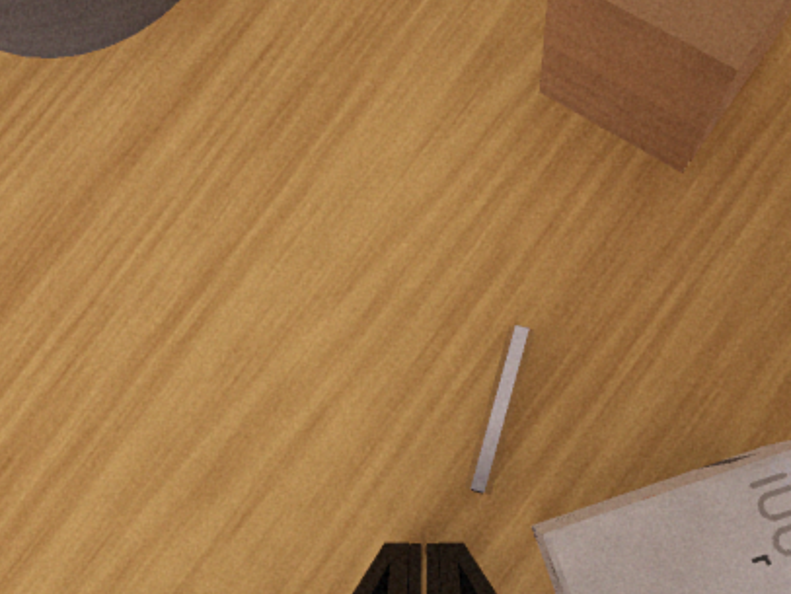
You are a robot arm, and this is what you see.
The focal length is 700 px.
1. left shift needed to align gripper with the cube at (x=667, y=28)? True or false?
False
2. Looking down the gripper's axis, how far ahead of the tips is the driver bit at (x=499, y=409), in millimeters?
10mm
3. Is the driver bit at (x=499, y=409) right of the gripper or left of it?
Right
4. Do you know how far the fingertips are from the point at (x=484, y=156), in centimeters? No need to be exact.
8cm
